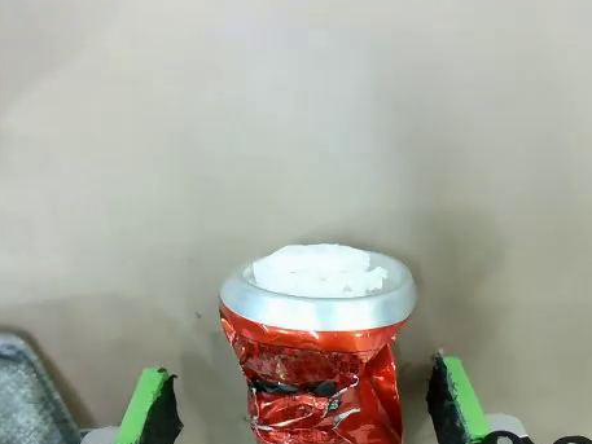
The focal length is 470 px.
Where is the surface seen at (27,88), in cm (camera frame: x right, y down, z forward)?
(-9.6, -5.0, 14.8)

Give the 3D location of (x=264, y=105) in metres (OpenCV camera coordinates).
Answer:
(-0.009, -0.035, 0.138)

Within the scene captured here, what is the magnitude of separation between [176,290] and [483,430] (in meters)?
0.107

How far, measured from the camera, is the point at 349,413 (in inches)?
4.54

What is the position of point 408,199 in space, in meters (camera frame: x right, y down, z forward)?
(0.034, -0.007, 0.139)

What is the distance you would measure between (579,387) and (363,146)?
117mm

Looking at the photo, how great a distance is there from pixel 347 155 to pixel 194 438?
0.123 metres

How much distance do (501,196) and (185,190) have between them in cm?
9.8

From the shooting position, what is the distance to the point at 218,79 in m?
0.138

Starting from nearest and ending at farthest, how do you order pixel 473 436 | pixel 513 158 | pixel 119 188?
1. pixel 473 436
2. pixel 513 158
3. pixel 119 188

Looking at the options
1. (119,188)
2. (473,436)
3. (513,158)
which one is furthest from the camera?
(119,188)

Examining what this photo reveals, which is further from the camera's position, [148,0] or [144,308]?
[144,308]

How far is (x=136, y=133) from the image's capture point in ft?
0.479

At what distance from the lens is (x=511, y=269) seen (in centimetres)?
13.8

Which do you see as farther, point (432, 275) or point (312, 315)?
point (432, 275)

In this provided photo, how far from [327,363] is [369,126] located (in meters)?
0.068

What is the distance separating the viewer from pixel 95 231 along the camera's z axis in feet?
0.512

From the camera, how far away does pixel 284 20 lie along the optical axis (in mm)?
132

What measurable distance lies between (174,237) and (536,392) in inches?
5.45

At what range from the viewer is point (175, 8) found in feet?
0.443

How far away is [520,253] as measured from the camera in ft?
0.448

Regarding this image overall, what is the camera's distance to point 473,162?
0.133 meters

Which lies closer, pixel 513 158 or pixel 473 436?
pixel 473 436
